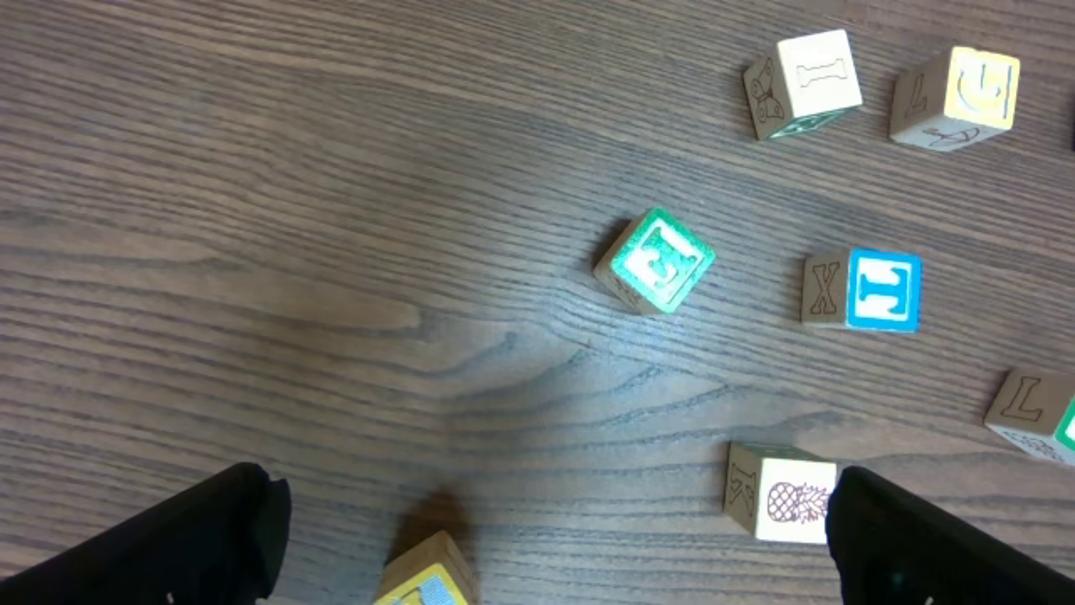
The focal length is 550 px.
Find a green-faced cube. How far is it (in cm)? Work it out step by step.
Location: (655, 263)
Edge pixels: (620, 235), (687, 291)
Span in pixels = √((687 − 620)² + (291 − 235)²) = 87 px
True span ≈ 3.2 cm
Distance = focal length × true span ÷ span in pixels = 550 × 3.2 ÷ 87 = 20.2 cm
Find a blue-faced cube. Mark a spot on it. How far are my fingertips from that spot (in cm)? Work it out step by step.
Where the fingertips would meet: at (533, 498), depth ≈ 9.5 cm
Blue-faced cube: at (860, 283), depth ≈ 21.0 cm
Forward = object depth − fingertip depth = 21.0 − 9.5 = 11.5 cm
Right of the fingertips ≈ 12.5 cm
Down from the fingertips ≈ -4.2 cm
Straight-line distance = √(forward² + right² + down²) = √(11.5² + 12.5² + (-4.2)²) = 17.5 cm
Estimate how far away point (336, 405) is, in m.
0.217
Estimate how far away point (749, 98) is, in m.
0.239
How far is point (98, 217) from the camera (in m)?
0.211
